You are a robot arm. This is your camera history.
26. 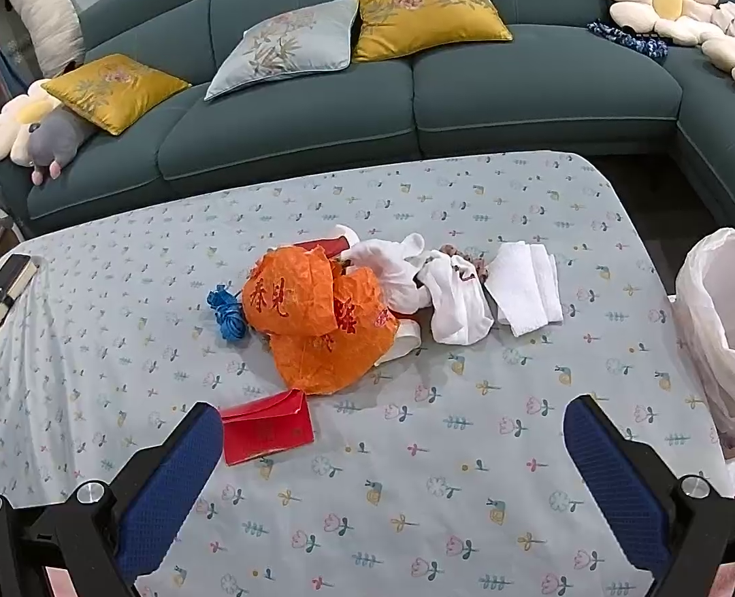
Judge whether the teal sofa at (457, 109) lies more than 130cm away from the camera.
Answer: Nope
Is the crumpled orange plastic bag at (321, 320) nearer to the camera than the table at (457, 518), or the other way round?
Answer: The table is closest.
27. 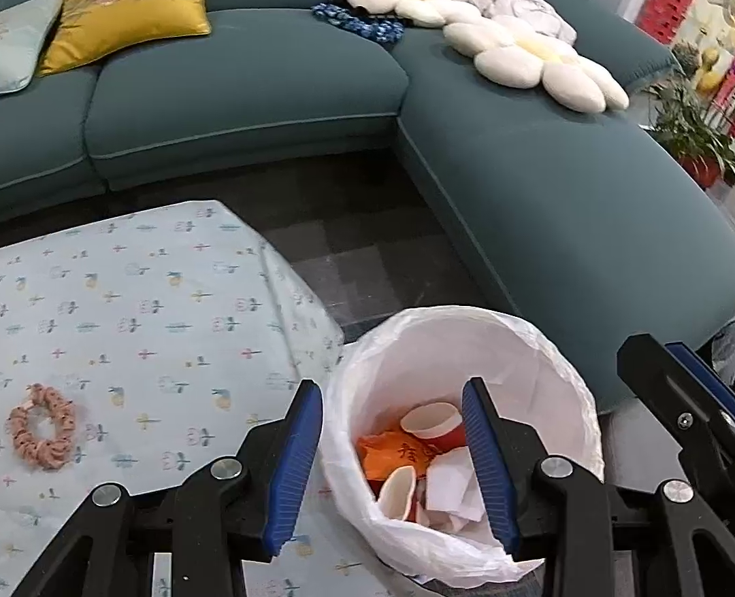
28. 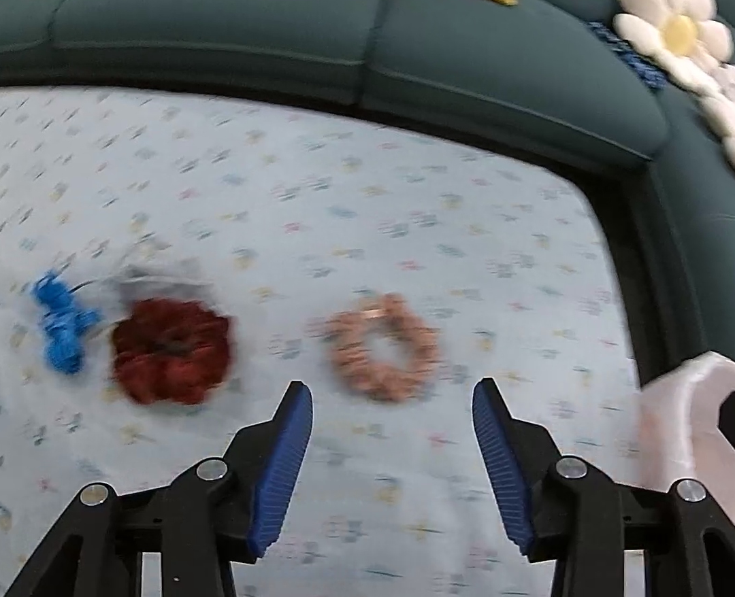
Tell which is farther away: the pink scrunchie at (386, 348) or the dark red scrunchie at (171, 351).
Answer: The pink scrunchie sits farther back.
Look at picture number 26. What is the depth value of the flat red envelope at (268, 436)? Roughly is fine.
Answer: Roughly 35cm from the viewpoint.
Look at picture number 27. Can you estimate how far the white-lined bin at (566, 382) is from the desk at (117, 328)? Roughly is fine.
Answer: About 43cm apart.
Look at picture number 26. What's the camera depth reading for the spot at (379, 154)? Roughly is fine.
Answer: I'd say 95cm.
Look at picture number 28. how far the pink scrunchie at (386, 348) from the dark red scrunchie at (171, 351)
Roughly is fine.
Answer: About 15cm apart.
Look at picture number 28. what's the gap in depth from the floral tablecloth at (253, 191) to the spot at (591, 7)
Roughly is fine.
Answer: Around 55cm deeper.
